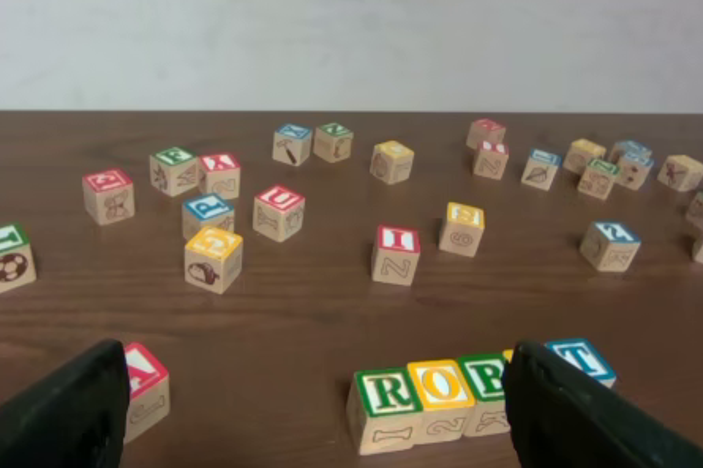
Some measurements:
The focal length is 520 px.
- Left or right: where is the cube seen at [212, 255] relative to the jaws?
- Left
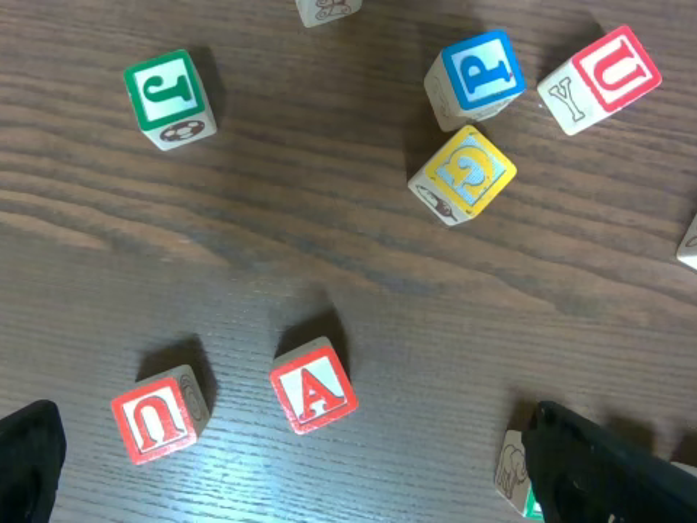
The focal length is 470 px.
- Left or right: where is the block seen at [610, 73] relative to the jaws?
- Right
